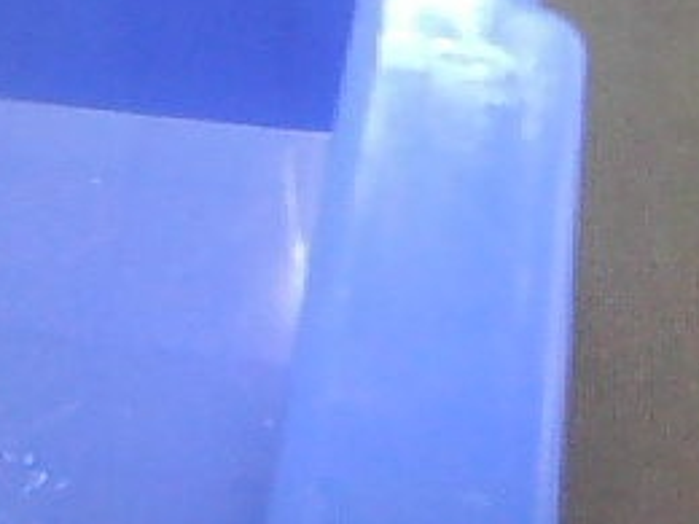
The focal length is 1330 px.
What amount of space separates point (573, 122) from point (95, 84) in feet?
0.711

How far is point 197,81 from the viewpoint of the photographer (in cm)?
31.7

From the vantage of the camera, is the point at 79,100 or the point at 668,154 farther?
the point at 668,154

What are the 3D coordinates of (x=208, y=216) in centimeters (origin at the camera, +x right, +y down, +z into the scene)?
(-3.4, -1.1, 31.9)

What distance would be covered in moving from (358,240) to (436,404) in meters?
0.017

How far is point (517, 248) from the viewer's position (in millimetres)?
117

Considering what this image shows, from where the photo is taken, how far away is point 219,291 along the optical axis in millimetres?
310

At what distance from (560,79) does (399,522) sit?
1.87 inches

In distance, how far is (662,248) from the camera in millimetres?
585

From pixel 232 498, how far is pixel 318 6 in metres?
0.107

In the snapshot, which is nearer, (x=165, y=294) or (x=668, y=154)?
(x=165, y=294)

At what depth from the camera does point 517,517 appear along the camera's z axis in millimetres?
104

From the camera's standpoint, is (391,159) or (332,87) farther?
(332,87)

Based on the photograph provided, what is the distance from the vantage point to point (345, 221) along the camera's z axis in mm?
119

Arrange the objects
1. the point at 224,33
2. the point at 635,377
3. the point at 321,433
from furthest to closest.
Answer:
the point at 635,377 → the point at 224,33 → the point at 321,433

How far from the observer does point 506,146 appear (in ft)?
0.403

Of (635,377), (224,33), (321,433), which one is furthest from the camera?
(635,377)

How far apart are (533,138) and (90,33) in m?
0.204

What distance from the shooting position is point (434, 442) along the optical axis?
0.108 meters

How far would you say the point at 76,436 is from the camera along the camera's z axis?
0.293 meters

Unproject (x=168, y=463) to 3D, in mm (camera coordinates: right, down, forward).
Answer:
(-39, 44, 289)

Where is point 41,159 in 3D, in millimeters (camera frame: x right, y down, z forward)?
(-75, -25, 326)
